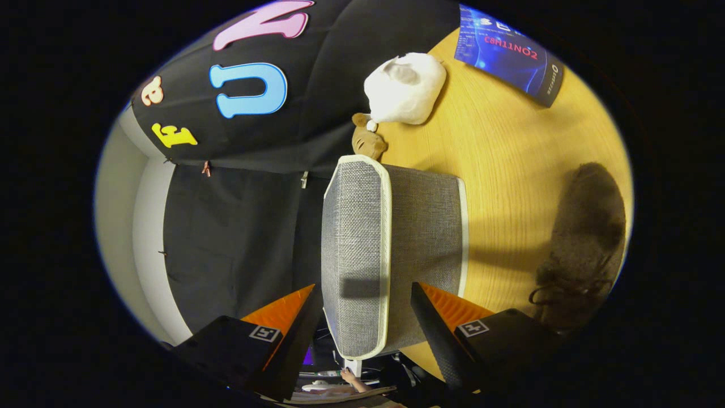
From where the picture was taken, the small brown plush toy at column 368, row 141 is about 49.4 cm away.
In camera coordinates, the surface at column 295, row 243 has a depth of 102.9 cm.
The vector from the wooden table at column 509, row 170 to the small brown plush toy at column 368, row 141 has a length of 40.1 cm.
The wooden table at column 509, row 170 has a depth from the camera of 17.1 cm.
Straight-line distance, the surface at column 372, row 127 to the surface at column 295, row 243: 84.3 cm.
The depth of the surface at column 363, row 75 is 42.1 cm.
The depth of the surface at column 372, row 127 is 54.3 cm.
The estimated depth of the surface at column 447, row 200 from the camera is 22.0 cm.
